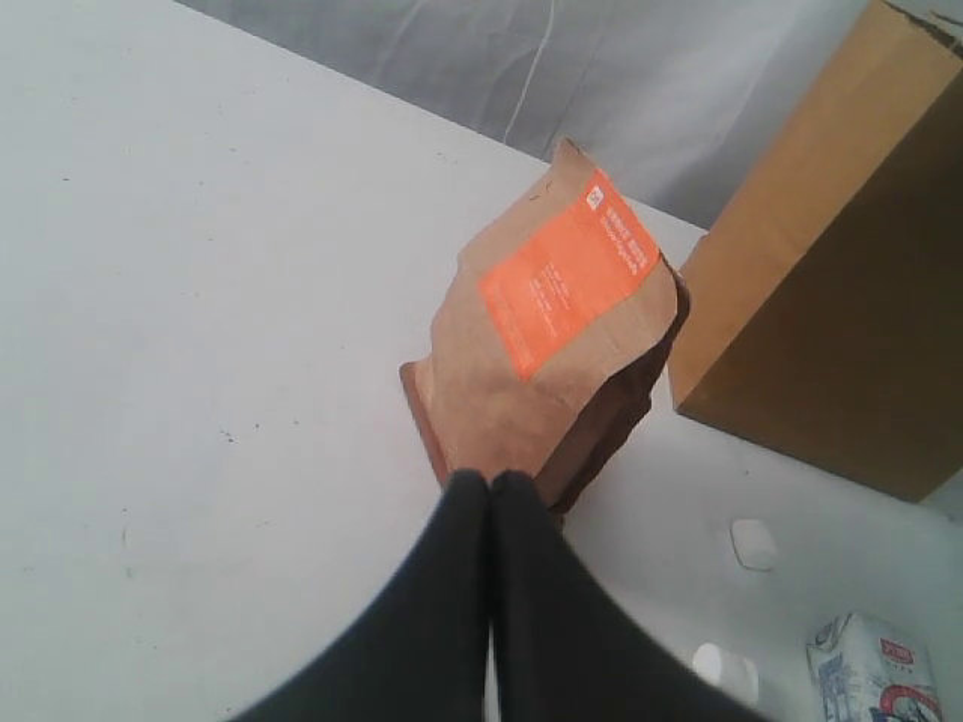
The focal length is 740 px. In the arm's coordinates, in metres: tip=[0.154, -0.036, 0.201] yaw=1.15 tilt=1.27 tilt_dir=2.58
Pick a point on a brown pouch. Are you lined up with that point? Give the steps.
Brown pouch: pixel (549, 330)
Spot straight below the gripper: below the image
Error right in the image ≈ 0.076 m
Error up in the image ≈ 0.187 m
Image right, in the arm's axes = (cos(yaw), sin(yaw)) = (cos(1.15), sin(1.15)) = (0.408, 0.913)
Image up, in the arm's axes = (-sin(yaw), cos(yaw)) = (-0.913, 0.408)
Move = error right · image right + error up · image up = 0.076 · (0.408, 0.913) + 0.187 · (-0.913, 0.408) = (-0.140, 0.146) m
Target = tip + move = (0.154, -0.036) + (-0.140, 0.146) = (0.014, 0.110) m
Length of the move = √((-0.140)² + 0.146²) = 0.202 m
Lined up (within 0.02 m)? 0.202 ≥ 0.02, so no
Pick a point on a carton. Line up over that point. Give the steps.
Carton: pixel (880, 685)
Spot straight below the gripper: below the image
Error right in the image ≈ 0.294 m
Error up in the image ≈ 0.102 m
Image right, in the arm's axes = (cos(yaw), sin(yaw)) = (cos(1.15), sin(1.15)) = (0.408, 0.913)
Image up, in the arm's axes = (-sin(yaw), cos(yaw)) = (-0.913, 0.408)
Move = error right · image right + error up · image up = 0.294 · (0.408, 0.913) + 0.102 · (-0.913, 0.408) = (0.027, 0.310) m
Target = tip + move = (0.154, -0.036) + (0.027, 0.310) = (0.181, 0.274) m
Length of the move = √(0.027² + 0.310²) = 0.311 m
Lined up already (within 0.02 m)? 0.311 ≥ 0.02, so no
